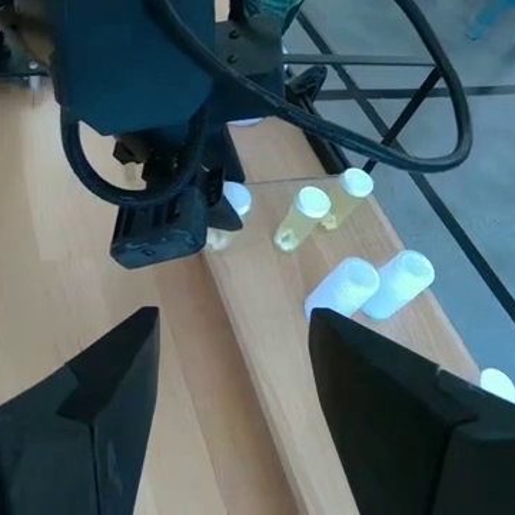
Q: how far left or right do the fingers have to go to be in line with the small white cylindrical bottle located at (408, 272)
A: I'd say 153 millimeters to the right.
Q: right shift needed to reach the white ribbed cap located at (312, 200)? Write 1 for yes and 0 for no.
A: 1
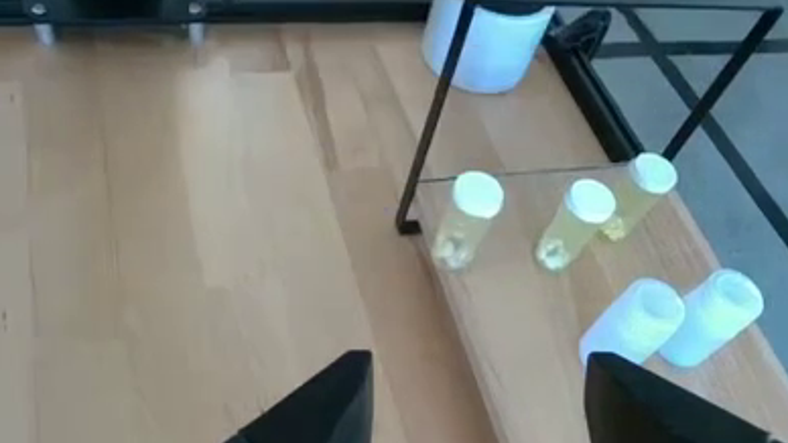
Q: how far left or right do the fingers have to go to be in line with the small white cylindrical bottle located at (726, 301)
A: I'd say 153 millimeters to the right.
Q: right shift needed to reach the white ribbed cap located at (589, 200)? Write 1 for yes and 0 for no.
A: 1
